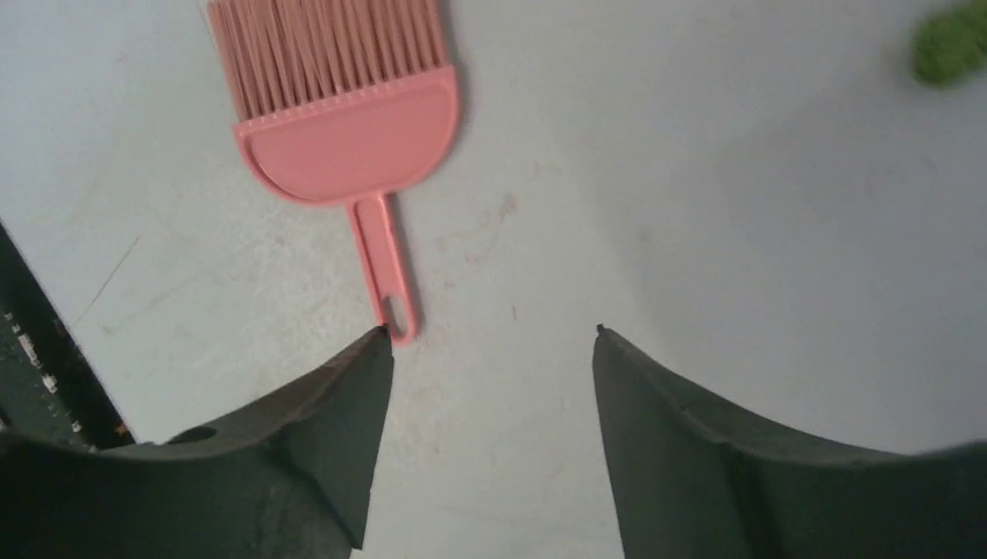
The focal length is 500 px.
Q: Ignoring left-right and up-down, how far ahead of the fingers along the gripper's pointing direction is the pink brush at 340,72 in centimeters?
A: approx. 15.8 centimetres
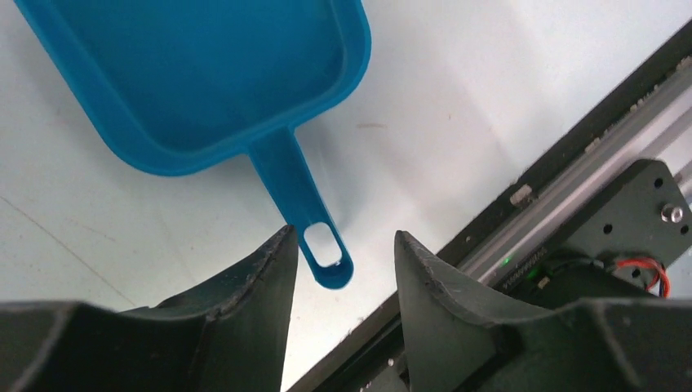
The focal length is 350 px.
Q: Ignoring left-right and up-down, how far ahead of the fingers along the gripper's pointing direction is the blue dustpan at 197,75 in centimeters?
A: approx. 5.9 centimetres
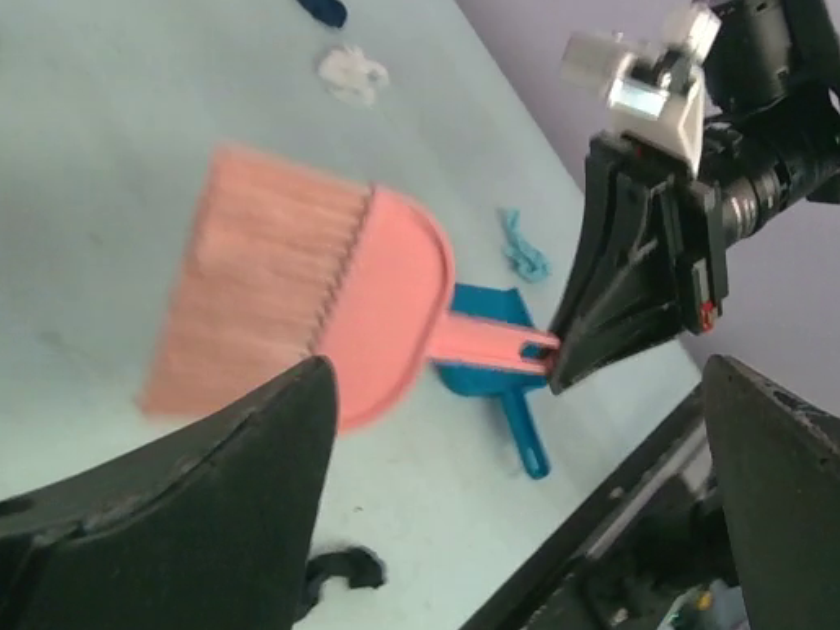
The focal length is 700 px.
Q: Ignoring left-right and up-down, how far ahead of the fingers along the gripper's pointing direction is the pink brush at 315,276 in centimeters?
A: approx. 9.5 centimetres
